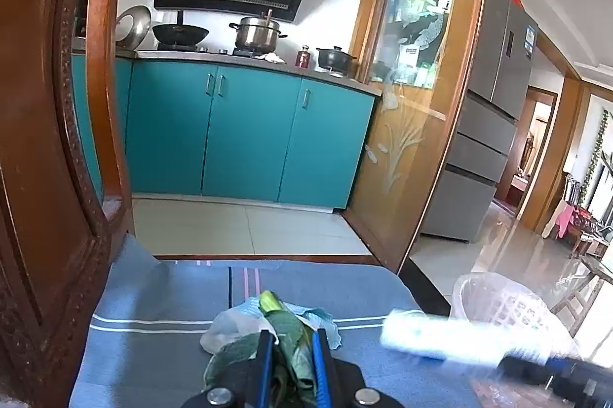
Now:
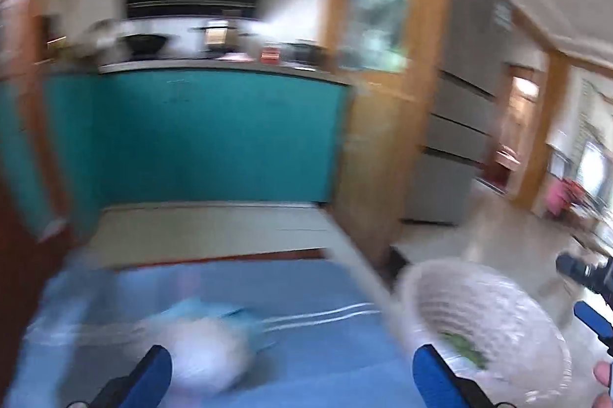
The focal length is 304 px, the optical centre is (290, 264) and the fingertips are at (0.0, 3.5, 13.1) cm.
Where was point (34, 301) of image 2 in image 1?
[103, 283]
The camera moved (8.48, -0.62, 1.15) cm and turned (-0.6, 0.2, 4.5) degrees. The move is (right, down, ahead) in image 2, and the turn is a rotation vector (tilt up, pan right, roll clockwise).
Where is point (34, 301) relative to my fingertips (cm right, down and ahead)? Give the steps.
Match in image 1: (103, 283)
Lens distortion: too large to triangulate
Depth ≈ 21.7 cm
Right of the camera ≈ -25.1 cm
Down from the camera ≈ 3.6 cm
From the fingertips = (right, down, depth) - fingertips = (-25.1, 3.6, 21.7) - (0.0, 3.5, 13.1) = (-25.1, 0.1, 8.6) cm
Would closing now pinch that exact spot? no
